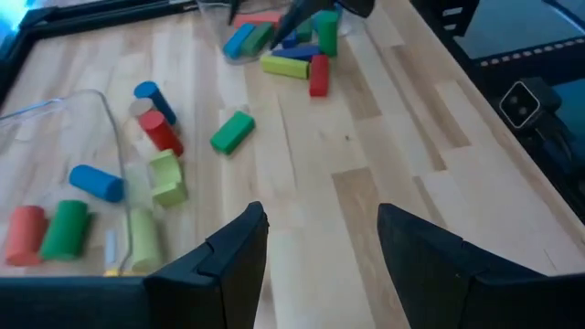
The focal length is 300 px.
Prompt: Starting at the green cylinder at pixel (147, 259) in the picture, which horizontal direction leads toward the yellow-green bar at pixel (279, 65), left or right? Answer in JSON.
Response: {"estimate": "right"}

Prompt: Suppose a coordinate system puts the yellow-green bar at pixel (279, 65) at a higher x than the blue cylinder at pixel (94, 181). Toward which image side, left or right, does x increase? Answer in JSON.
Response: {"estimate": "right"}

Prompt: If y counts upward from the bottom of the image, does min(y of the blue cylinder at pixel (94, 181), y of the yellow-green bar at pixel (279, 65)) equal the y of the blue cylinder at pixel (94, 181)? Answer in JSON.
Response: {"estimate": "yes"}

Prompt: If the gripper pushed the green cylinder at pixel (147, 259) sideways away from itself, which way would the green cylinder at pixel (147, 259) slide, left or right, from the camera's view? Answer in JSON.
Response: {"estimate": "left"}

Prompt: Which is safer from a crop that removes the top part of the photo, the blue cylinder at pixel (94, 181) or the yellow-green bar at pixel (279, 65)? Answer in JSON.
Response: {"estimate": "the blue cylinder"}

